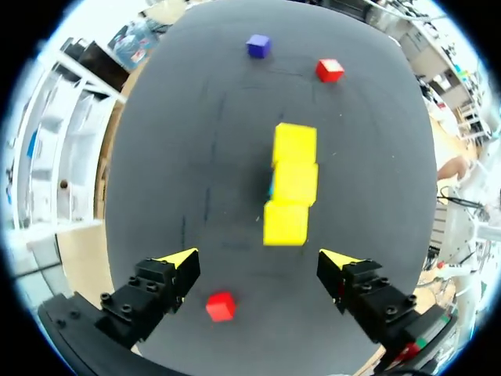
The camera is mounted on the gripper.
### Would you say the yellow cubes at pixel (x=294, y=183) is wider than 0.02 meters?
yes

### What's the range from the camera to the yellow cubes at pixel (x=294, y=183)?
4.6 inches

